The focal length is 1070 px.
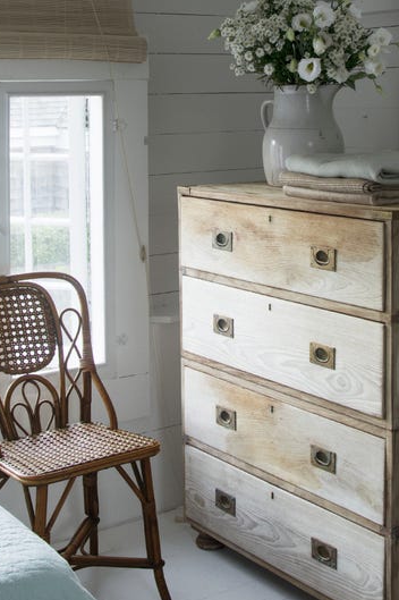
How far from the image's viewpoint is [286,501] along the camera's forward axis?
2864 mm

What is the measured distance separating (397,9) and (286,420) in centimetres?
133

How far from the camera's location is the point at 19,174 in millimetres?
3156

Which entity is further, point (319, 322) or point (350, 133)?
point (350, 133)

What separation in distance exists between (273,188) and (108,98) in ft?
2.17

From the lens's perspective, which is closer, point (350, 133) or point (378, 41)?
point (378, 41)

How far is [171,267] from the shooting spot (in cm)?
358

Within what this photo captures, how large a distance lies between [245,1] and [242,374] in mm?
1396

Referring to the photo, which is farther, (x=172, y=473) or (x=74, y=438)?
(x=172, y=473)

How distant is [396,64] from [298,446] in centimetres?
127

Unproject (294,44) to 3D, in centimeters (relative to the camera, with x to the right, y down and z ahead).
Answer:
(26, -69, 283)

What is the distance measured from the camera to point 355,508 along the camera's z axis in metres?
2.64

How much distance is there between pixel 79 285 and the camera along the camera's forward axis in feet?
10.4

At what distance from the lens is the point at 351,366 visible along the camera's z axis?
258 cm

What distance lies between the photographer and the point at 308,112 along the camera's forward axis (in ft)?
9.48

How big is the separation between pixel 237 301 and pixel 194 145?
0.82 m

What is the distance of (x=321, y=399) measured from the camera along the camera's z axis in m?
2.70

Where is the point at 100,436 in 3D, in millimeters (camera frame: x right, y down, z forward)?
(-268, 363, 2964)

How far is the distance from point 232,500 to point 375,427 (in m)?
0.67

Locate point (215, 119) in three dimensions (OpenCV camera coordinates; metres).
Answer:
(0.06, -0.61, 3.60)

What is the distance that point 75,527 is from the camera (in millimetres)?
3314
